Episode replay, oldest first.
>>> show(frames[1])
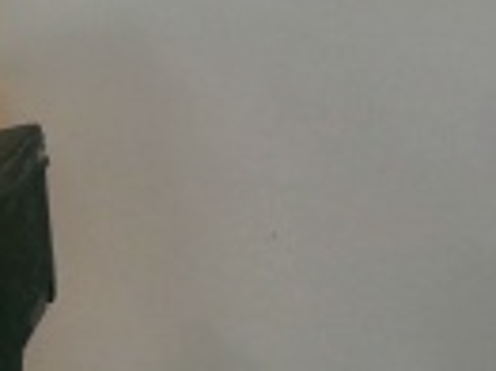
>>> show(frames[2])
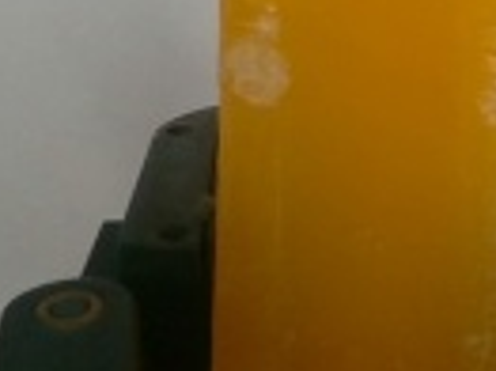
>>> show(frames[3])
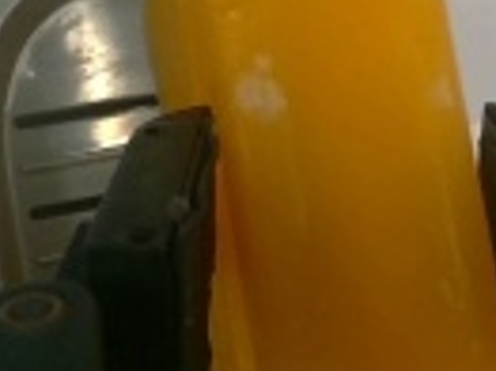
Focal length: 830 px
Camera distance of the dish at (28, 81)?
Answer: 12.6 cm or so.
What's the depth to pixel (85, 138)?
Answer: I'd say 12.6 cm.
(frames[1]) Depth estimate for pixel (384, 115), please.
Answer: Depth: 21.6 cm.
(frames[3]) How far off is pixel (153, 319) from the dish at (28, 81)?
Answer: About 6.2 cm.
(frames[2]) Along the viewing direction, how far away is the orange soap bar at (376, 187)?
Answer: The camera is 7.2 cm from the orange soap bar at (376, 187).
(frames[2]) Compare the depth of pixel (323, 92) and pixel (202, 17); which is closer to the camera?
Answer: Pixel (323, 92) is the nearer one.
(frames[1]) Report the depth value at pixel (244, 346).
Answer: I'd say 19.2 cm.
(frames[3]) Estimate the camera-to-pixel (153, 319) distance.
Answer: It's roughly 7.6 cm from the lens.
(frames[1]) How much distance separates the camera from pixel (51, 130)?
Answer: It's 21.9 cm away.
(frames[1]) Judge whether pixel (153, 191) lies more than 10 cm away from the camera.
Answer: yes
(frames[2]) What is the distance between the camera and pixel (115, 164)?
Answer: 22.1 cm, roughly.
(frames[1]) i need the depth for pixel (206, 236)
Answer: It's about 20.4 cm away.
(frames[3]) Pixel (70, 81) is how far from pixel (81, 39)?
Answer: I get 0.7 cm.
